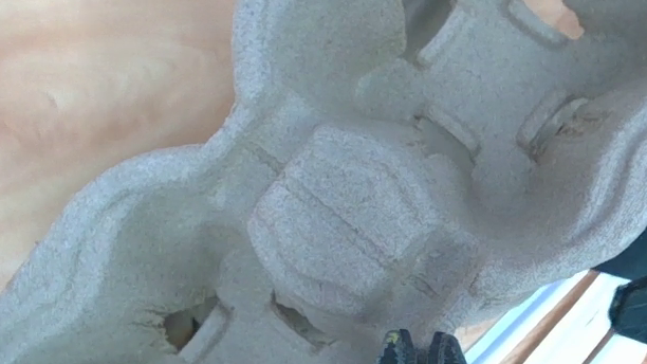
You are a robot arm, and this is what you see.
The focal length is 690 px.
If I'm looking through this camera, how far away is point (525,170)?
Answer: about 16.5 centimeters
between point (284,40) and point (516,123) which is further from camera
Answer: point (516,123)
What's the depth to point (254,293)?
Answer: about 16.9 centimeters
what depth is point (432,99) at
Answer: about 17.5 centimeters
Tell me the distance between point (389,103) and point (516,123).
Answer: about 3.2 centimeters
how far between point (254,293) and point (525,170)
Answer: about 7.3 centimeters
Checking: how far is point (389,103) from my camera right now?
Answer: about 17.2 centimeters
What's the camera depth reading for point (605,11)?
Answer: about 16.3 centimeters
